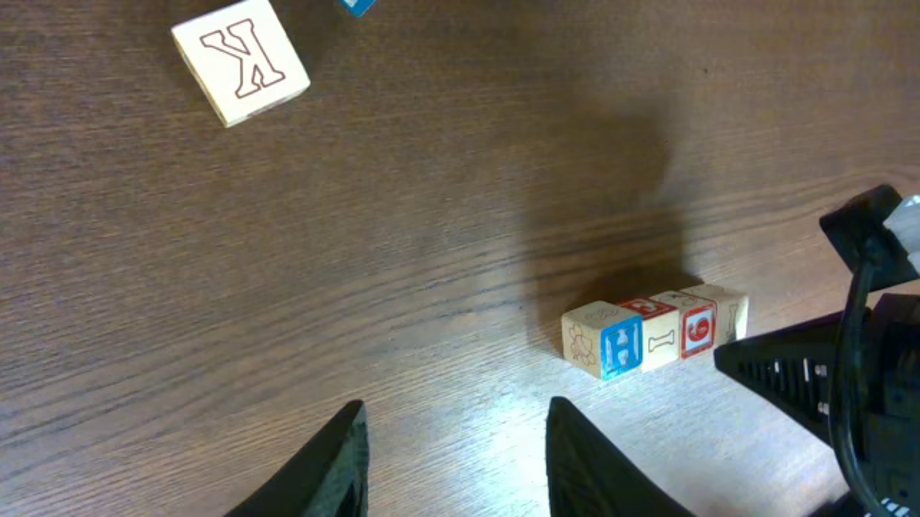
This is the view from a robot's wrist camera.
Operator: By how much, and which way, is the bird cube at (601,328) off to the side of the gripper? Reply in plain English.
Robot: Maybe 73 mm right.
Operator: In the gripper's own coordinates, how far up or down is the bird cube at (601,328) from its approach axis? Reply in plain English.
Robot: It's 66 mm down.
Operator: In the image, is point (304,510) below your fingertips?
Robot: Yes.
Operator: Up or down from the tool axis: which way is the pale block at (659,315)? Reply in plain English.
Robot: Shift down.
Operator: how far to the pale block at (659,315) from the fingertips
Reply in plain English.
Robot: About 197 mm.
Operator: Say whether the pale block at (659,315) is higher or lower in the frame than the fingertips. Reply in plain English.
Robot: The pale block at (659,315) is higher in the frame.
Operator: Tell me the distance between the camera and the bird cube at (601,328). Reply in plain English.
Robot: About 241 mm.
